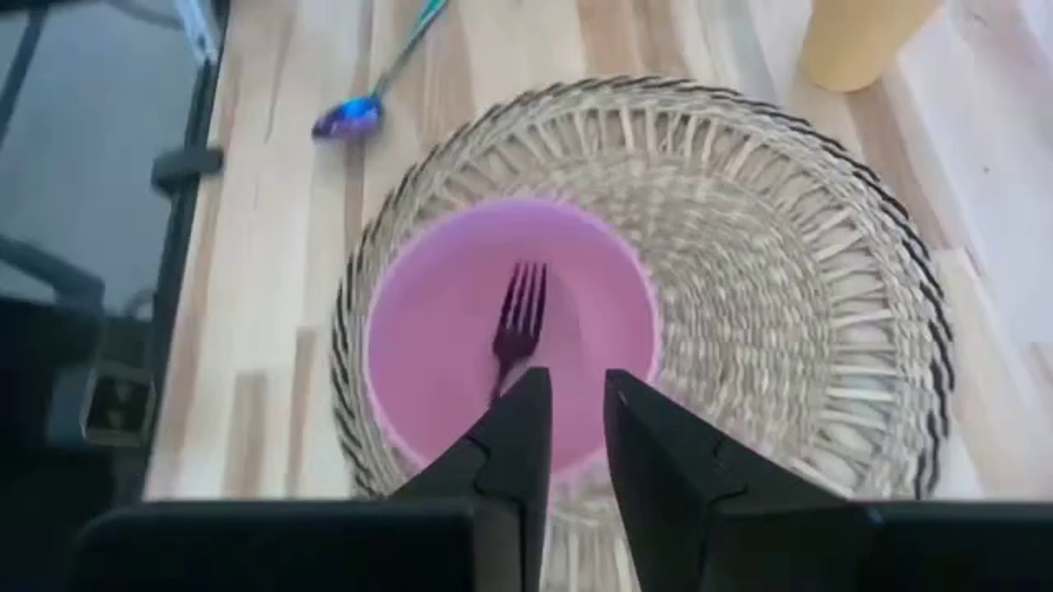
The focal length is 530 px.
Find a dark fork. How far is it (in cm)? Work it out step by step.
Pixel: (514, 326)
Edges: (498, 329), (538, 338)
Apparent size = √((538 − 498)² + (338 − 329)²) = 41 px
True size ≈ 2.5 cm
Distance from the camera = focal length × true size ÷ apparent size = 530 × 2.5 ÷ 41 = 32.3 cm
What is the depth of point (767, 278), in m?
0.331
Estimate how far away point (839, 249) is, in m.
0.331
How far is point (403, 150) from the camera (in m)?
0.413
